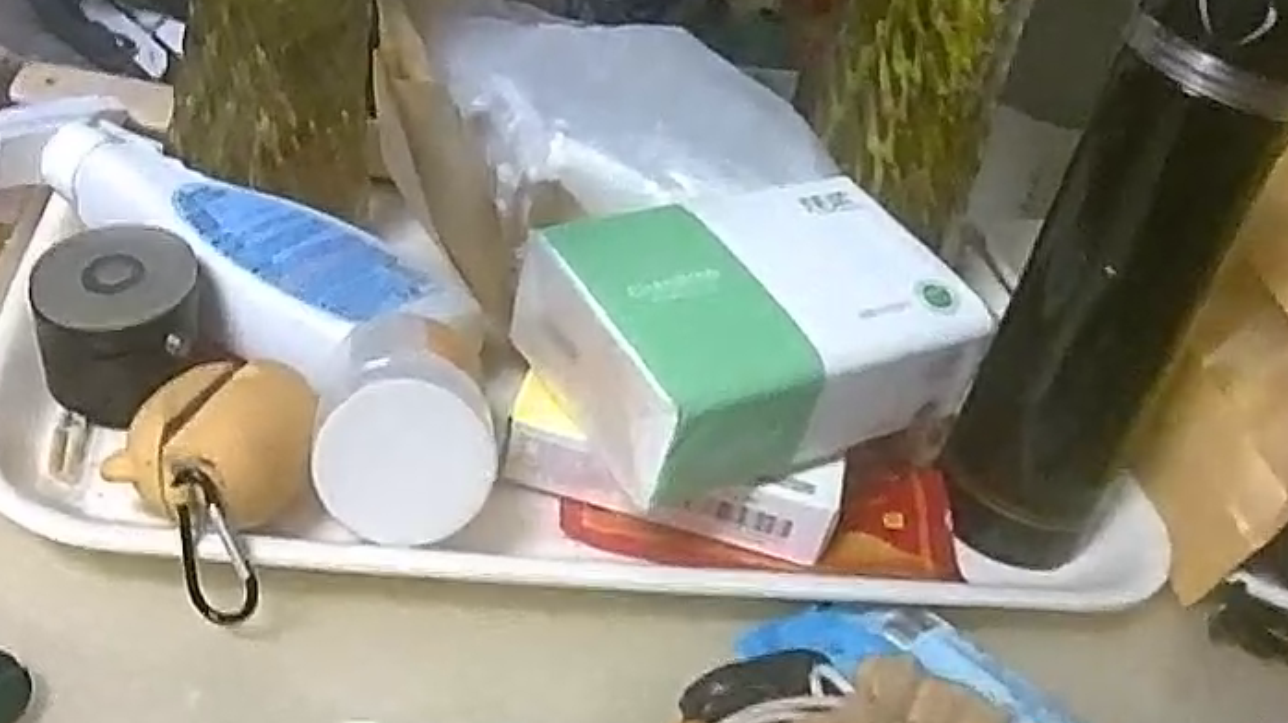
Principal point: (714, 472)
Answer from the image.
(1) What would the coordinates of the black flask be in the camera's reference frame (x forward, y right, z up), in meters?
Solution: (0.398, 0.160, 0.107)
